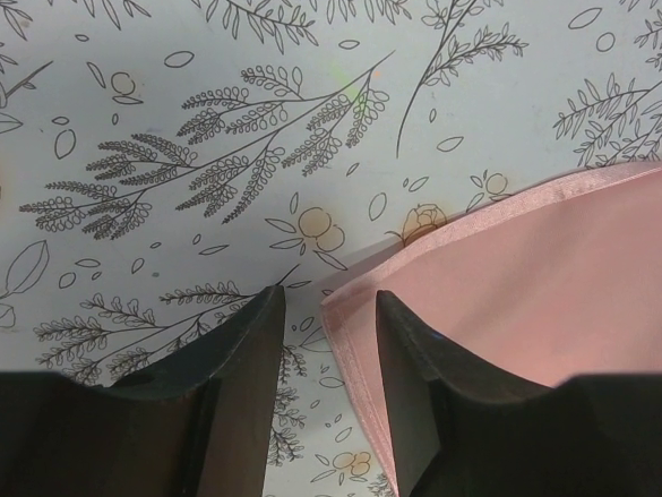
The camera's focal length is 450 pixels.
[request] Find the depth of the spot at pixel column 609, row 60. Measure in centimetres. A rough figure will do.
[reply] ~14 centimetres.
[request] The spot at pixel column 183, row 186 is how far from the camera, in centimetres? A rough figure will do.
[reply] ~13 centimetres.
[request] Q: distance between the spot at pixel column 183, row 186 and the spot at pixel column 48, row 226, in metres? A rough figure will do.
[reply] ~0.04 metres.
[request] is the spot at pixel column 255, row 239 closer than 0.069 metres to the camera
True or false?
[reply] False.
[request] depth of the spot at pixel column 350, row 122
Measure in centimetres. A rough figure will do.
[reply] ~13 centimetres.
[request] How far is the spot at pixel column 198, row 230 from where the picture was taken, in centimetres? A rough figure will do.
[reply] ~14 centimetres.
